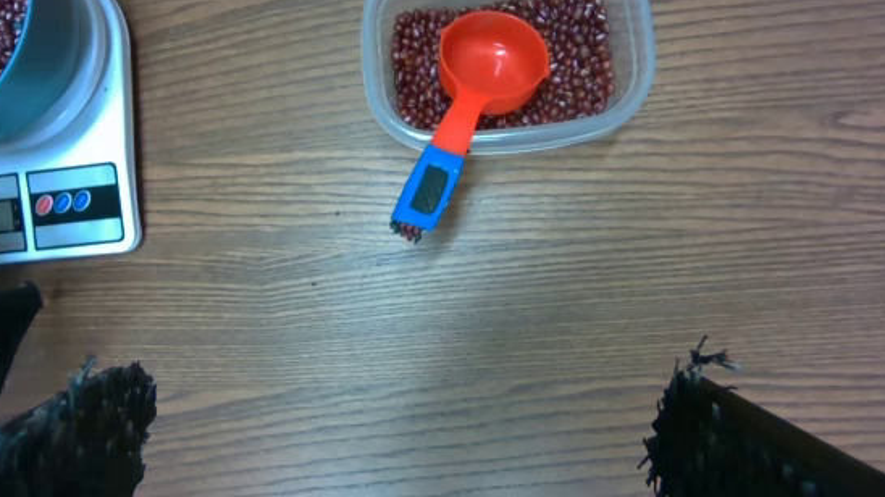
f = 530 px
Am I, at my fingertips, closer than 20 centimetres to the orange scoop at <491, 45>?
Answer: no
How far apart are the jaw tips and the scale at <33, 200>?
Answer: approx 38.3 centimetres
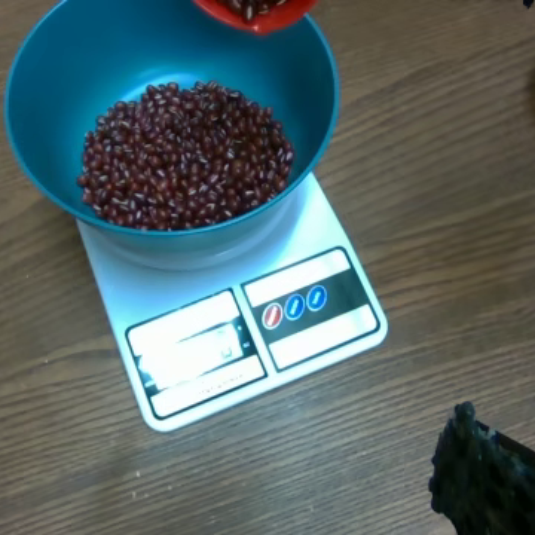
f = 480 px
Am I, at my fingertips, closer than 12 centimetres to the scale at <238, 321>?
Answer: no
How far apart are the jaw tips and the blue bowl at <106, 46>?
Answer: approx 26.5 centimetres
